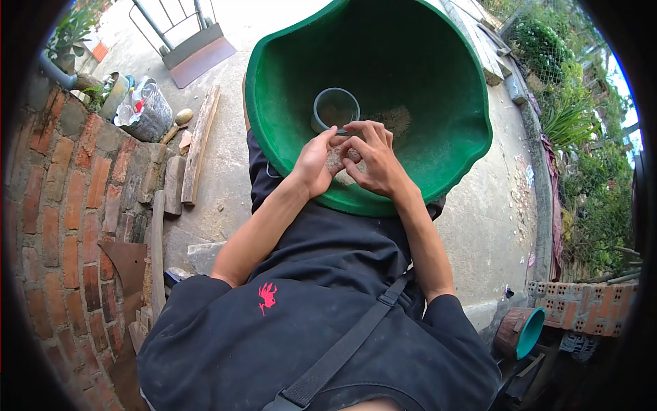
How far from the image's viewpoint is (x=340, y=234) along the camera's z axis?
33.8 centimetres

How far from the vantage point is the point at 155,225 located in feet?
2.29

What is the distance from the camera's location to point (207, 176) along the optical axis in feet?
2.84

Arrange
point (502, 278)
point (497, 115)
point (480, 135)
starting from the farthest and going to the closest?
point (497, 115) → point (502, 278) → point (480, 135)

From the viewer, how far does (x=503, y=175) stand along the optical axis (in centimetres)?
102.5

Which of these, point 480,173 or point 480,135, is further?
point 480,173

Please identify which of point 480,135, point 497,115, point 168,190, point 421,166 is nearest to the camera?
point 480,135

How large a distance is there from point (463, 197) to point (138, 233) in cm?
166.5

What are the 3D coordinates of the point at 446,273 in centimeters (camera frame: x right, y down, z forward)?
(23.1, 13.4, 34.4)

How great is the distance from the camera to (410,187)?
0.34m

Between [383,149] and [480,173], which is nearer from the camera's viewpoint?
[383,149]

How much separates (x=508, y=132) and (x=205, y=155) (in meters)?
2.05

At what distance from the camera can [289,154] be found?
1.254ft

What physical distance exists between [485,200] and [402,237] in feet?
3.28

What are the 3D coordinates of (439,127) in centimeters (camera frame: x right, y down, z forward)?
(26.9, -18.3, 42.4)

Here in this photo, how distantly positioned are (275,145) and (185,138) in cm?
79.6

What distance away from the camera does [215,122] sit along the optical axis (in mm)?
904

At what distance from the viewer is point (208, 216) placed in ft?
2.76

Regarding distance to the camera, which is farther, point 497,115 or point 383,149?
point 497,115

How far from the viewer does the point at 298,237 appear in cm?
34.4

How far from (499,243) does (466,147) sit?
3.345ft

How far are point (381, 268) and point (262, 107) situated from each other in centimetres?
35.3

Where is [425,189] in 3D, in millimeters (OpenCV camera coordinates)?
(199, -31, 391)
